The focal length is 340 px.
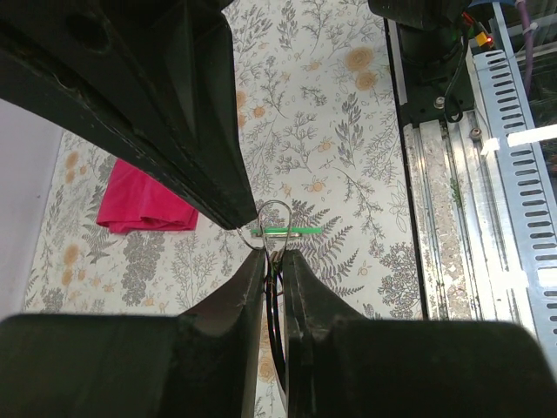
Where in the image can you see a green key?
(307, 231)

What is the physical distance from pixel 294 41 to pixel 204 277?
0.390m

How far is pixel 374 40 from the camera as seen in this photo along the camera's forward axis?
1.544 feet

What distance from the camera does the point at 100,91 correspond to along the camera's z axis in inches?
3.49

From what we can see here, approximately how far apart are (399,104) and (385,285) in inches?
8.96

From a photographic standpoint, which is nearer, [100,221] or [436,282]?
[436,282]

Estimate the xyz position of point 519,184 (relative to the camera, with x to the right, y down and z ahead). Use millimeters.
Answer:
(245, -30, 344)

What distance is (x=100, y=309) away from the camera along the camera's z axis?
1.794ft

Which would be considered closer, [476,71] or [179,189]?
[179,189]

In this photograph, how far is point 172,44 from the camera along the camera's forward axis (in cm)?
10.9

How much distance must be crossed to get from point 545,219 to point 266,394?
0.349 m

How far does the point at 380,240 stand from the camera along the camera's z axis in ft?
1.271

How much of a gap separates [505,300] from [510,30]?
31.4 cm

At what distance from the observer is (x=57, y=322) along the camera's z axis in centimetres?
3.3

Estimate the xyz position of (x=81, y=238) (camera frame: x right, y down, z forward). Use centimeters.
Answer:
(-36.7, 4.5, 61.8)

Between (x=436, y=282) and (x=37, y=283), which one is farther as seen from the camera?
(x=37, y=283)

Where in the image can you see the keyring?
(276, 215)

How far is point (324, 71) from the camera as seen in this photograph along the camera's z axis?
1.615ft

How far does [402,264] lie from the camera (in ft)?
1.214
